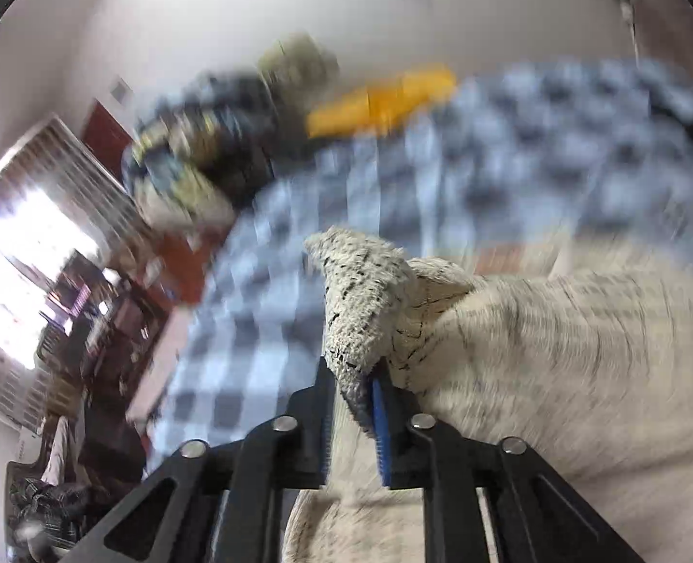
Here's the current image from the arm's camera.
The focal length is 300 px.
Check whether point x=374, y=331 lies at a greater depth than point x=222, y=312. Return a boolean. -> false
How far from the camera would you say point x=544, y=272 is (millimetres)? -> 289 millimeters.
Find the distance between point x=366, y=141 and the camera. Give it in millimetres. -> 716 millimeters or so.
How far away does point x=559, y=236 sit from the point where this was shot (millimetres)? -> The depth is 310 millimeters.
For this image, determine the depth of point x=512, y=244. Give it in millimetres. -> Close to 355 millimeters.
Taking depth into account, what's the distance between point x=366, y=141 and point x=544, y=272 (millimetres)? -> Just about 582 millimeters.
